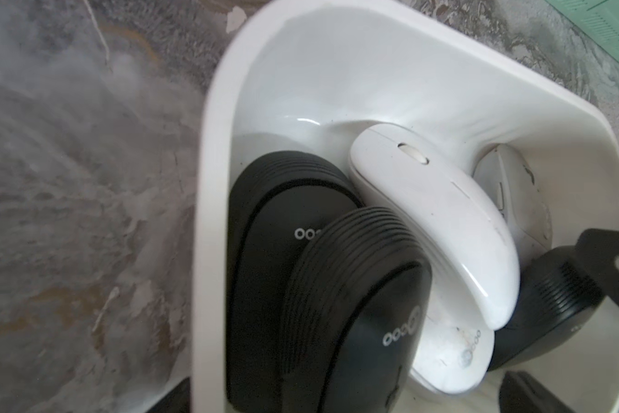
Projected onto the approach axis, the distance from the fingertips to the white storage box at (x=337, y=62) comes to 6.1 cm.
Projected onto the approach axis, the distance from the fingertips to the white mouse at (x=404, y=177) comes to 6.0 cm.
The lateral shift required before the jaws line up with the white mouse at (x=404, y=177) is 2.1 cm right.
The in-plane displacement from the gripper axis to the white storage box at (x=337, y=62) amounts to 0.7 cm left and 8.2 cm up.
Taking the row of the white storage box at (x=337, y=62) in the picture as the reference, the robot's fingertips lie below it.
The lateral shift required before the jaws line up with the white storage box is 0.7 cm left.
